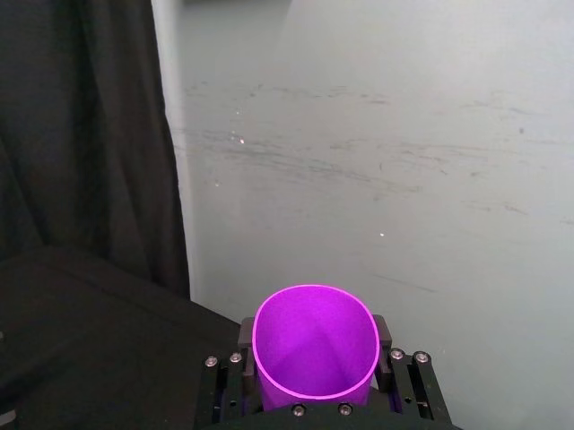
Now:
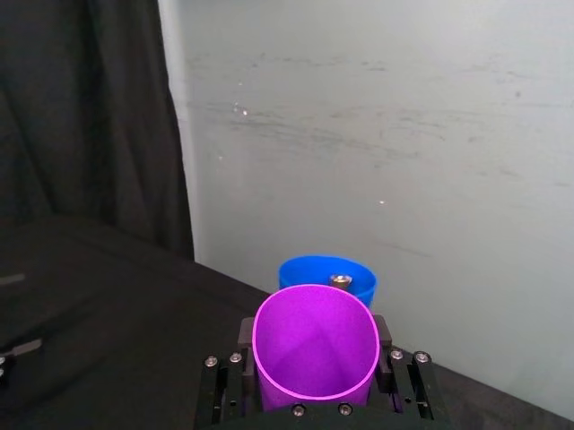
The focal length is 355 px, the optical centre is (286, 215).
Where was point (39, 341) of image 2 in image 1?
[13, 413]
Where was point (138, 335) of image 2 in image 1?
[127, 387]
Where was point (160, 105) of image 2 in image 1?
[156, 133]
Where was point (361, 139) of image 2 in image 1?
[361, 171]
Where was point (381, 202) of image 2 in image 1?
[381, 235]
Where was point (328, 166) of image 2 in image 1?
[327, 197]
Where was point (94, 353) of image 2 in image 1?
[79, 409]
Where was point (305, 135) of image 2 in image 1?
[303, 166]
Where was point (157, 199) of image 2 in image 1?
[151, 227]
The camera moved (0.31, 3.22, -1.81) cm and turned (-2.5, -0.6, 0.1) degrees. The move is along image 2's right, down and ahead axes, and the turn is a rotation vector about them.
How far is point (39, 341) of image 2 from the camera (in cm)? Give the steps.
Match in image 1: (13, 413)
Lens distortion: small
With the camera's turn undone = (13, 413) rotated by (2.5, 0.6, -0.1) degrees = (25, 392)
Shift in y = 392 − 341 = 51 px
Pixels from centre = 392 − 215 = 177 px
Depth = (focal length × move down − pixels from centre × move ahead) / shift = (355 × 3.22 − 177 × (-1.81)) / 51 = (1143.1 − (-320.37)) / 51 = 1463.47 / 51 = 28.7 cm
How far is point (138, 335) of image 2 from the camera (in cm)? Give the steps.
Match in image 1: (127, 387)
Lens distortion: small
With the camera's turn undone = (127, 387) rotated by (2.5, 0.6, -0.1) degrees = (135, 368)
Shift in y = 368 − 335 = 33 px
Pixels from centre = 368 − 215 = 153 px
Depth = (focal length × move down − pixels from centre × move ahead) / shift = (355 × 3.22 − 153 × (-1.81)) / 33 = (1143.1 − (-276.93)) / 33 = 1420.03 / 33 = 43.0 cm
